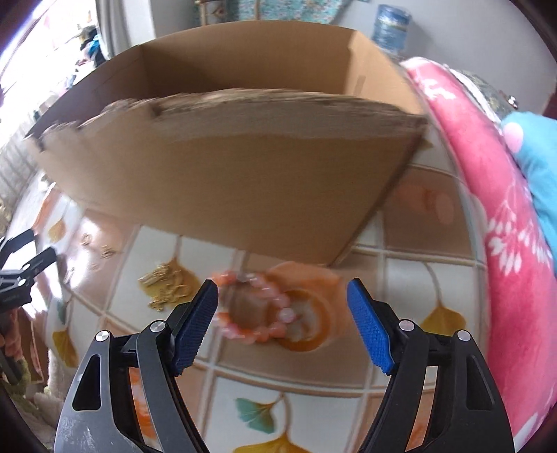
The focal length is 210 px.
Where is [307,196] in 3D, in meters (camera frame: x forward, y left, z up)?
(0.082, -0.009, 0.013)

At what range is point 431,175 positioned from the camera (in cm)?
18.6

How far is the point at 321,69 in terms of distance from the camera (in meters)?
0.195

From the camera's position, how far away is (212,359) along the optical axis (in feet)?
0.357

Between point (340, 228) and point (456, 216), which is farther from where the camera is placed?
point (456, 216)

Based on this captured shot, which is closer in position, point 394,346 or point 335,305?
point 394,346

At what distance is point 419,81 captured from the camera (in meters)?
0.371

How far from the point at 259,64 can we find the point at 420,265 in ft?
0.881

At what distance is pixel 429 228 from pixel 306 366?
0.147m

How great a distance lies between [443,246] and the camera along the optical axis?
14.8 centimetres

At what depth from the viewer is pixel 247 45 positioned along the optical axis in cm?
17.9

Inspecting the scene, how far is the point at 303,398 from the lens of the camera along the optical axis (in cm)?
9.9

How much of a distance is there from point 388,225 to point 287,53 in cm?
21.3

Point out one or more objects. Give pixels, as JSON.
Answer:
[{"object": "pink bead bracelet", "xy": [259, 310]}]

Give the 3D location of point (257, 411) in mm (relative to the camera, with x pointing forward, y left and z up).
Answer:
(93, 16, -109)

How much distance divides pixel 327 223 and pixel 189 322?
74mm

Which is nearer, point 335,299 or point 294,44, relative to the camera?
point 335,299

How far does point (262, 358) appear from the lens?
111mm
